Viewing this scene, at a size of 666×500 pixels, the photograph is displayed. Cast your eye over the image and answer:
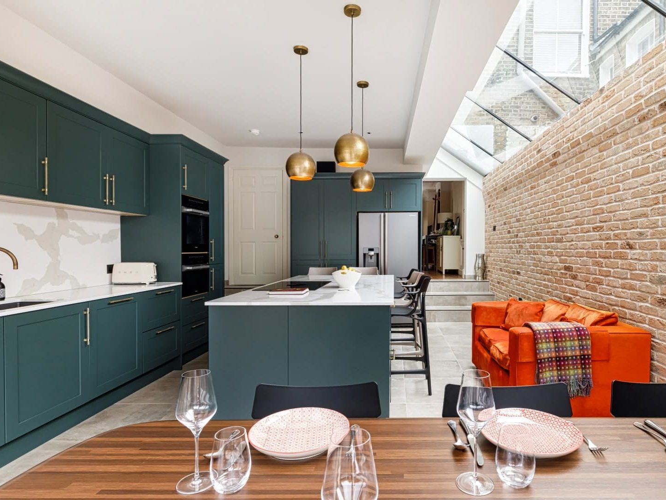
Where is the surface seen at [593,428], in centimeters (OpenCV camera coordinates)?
(74, 50, 106)

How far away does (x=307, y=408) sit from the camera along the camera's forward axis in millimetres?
1109

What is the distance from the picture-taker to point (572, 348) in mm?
2661

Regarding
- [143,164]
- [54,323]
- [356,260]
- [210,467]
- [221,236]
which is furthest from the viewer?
[356,260]

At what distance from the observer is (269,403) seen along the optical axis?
1284 millimetres

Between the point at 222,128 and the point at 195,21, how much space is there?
2852 mm

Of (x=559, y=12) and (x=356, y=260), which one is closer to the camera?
(x=559, y=12)

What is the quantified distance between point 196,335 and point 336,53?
3.47m

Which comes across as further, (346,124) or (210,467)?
(346,124)

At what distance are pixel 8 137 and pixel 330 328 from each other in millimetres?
2510

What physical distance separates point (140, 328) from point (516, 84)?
4886 mm

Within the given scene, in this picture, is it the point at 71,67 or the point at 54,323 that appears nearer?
the point at 54,323

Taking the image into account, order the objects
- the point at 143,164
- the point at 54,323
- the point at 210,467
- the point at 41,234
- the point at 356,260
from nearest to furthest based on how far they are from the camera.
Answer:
the point at 210,467 → the point at 54,323 → the point at 41,234 → the point at 143,164 → the point at 356,260

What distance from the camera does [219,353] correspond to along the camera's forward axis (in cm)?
257

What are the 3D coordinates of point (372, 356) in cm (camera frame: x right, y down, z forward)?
(27, 72, 253)

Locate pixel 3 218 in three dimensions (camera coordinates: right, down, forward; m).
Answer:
(-2.45, -0.23, 2.75)

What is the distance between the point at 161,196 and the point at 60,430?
2381mm

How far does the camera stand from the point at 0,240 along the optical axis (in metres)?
2.72

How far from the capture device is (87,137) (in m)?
3.19

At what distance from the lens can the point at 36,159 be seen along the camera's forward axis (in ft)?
8.83

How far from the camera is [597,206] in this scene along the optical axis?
3.32 meters

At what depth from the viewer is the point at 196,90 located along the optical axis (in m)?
4.22

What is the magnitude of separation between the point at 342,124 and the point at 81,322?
4107mm
